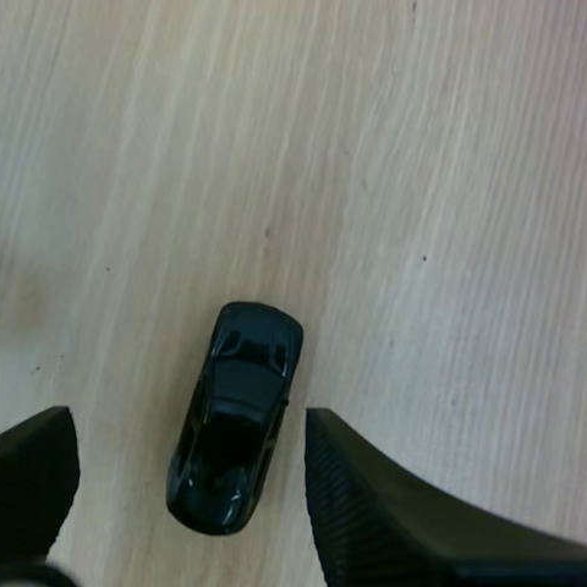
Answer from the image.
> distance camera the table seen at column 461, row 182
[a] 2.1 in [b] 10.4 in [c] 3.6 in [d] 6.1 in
[d]
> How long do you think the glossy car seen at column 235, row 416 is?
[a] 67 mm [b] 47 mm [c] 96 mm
[a]
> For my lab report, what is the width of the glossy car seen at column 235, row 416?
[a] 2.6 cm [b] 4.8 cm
[a]
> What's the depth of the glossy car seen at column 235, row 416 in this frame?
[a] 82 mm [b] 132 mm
[b]
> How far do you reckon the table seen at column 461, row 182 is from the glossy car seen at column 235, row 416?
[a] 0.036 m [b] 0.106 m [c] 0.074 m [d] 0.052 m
[b]
